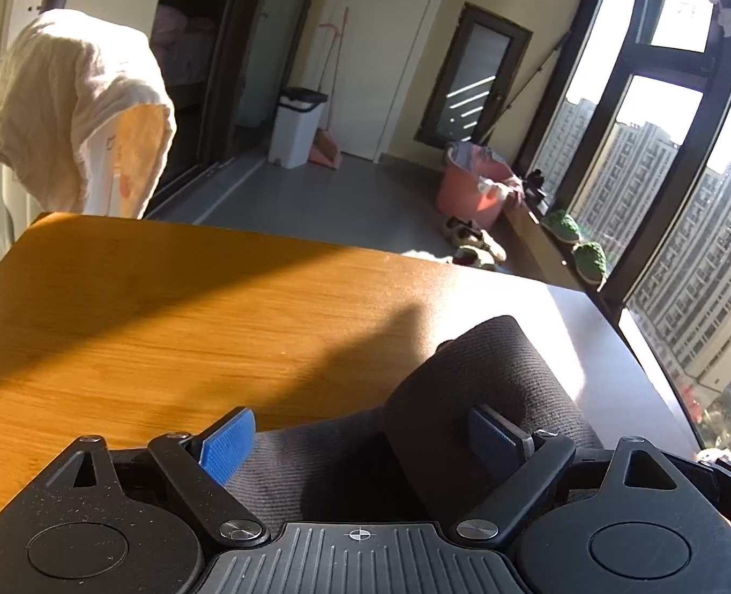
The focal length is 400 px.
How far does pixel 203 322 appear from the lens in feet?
0.749

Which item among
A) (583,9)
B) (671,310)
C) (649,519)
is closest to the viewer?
(649,519)

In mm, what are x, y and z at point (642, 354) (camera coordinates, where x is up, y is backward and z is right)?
(-167, -1032, 868)

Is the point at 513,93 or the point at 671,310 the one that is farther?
the point at 513,93

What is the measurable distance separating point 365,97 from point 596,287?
1635 mm

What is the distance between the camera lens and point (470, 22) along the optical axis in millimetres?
1895

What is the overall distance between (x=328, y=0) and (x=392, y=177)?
1.140 meters

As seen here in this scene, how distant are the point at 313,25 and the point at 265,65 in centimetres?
37.3

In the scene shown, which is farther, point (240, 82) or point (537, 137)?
point (537, 137)

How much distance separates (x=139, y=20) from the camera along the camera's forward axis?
0.535 m

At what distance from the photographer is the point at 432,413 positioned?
0.509 ft

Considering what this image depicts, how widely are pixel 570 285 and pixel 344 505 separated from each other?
148.3 cm

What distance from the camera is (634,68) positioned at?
126.9 centimetres

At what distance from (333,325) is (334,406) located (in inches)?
2.62

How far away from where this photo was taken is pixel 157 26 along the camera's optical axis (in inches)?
51.58

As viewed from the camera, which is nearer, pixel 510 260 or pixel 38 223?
pixel 38 223

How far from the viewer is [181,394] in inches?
7.23

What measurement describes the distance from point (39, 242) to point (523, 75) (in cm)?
253.3

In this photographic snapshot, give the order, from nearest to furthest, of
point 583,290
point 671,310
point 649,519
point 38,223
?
point 649,519 → point 38,223 → point 671,310 → point 583,290

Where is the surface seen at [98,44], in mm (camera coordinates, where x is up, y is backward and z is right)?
(212, -225, -216)

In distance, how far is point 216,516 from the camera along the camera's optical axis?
61 mm

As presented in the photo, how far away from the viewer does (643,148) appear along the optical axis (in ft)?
4.193

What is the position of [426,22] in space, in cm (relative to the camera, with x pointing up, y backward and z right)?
(157.7, -189.4, 35.5)
